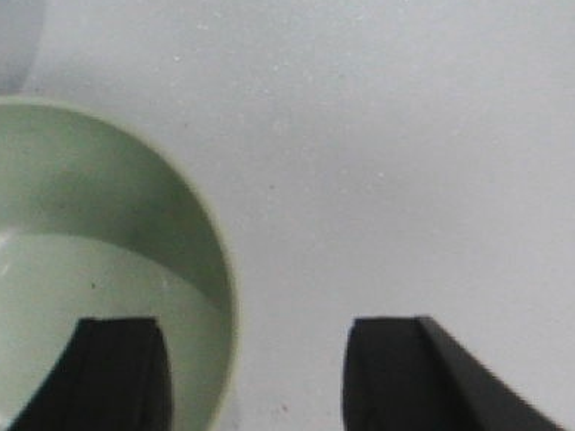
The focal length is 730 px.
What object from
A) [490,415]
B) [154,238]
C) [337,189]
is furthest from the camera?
[337,189]

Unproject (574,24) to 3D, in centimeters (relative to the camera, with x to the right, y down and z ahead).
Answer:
(10.4, -7.0, 27.0)

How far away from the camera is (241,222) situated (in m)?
0.262

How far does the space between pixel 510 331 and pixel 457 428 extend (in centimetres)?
17.8

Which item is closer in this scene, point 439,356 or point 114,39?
point 439,356

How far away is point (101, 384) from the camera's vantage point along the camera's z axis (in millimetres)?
94

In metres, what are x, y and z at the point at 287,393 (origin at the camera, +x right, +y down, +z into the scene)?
(0.000, 0.061, 0.256)

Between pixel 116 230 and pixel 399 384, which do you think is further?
pixel 116 230

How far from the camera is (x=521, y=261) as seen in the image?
26.1 centimetres

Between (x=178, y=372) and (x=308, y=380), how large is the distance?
0.046 meters

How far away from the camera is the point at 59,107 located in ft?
0.688

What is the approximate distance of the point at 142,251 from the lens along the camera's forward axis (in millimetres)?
249

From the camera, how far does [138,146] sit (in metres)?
0.208

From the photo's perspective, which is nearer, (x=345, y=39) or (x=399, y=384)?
(x=399, y=384)

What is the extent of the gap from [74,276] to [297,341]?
3.18 inches

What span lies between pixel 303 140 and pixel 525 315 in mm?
97

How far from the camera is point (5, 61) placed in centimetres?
26.8

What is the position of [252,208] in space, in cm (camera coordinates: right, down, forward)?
(-1.3, -0.2, 26.2)

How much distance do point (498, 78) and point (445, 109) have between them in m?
0.022

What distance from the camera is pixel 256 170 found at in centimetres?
26.4

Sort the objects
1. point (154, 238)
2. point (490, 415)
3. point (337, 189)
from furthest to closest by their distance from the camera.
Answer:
point (337, 189), point (154, 238), point (490, 415)

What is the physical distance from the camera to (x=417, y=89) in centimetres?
26.8

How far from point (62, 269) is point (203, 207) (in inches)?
2.99
